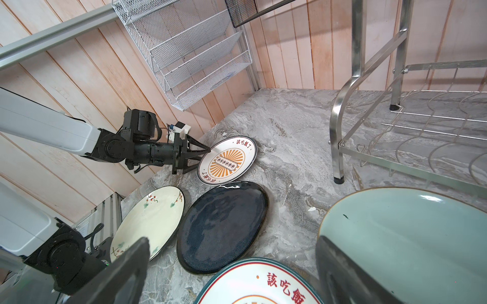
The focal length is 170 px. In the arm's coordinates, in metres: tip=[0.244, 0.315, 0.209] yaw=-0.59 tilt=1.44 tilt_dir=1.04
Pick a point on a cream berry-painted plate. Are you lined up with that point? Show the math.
Cream berry-painted plate: pixel (153, 220)
Going straight down, the gripper lands: below the image
Error right in the image ≈ -0.307 m
Error up in the image ≈ 0.213 m
Image right, in the arm's axes = (cos(yaw), sin(yaw)) = (cos(-0.59), sin(-0.59)) = (0.831, -0.556)
Image up, in the arm's axes = (-sin(yaw), cos(yaw)) = (0.556, 0.831)
Move = error right × image right + error up × image up = -0.307 × (0.831, -0.556) + 0.213 × (0.556, 0.831) = (-0.137, 0.348) m
Goal = tip + move = (0.244, 0.315) + (-0.137, 0.348) = (0.107, 0.663) m
Length of the move = √((-0.137)² + 0.348²) = 0.374 m
Lined up (within 0.02 m)? 0.374 ≥ 0.02, so no
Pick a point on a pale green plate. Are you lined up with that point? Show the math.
Pale green plate: pixel (411, 234)
Going straight down, the gripper lands: below the image
Error right in the image ≈ 0.162 m
Error up in the image ≈ 0.074 m
Image right, in the arm's axes = (cos(yaw), sin(yaw)) = (cos(-0.59), sin(-0.59)) = (0.831, -0.556)
Image up, in the arm's axes = (-sin(yaw), cos(yaw)) = (0.556, 0.831)
Move = error right × image right + error up × image up = 0.162 × (0.831, -0.556) + 0.074 × (0.556, 0.831) = (0.176, -0.029) m
Goal = tip + move = (0.244, 0.315) + (0.176, -0.029) = (0.420, 0.286) m
Length of the move = √(0.176² + (-0.029)²) = 0.178 m
Lined up (within 0.02 m)? 0.178 ≥ 0.02, so no
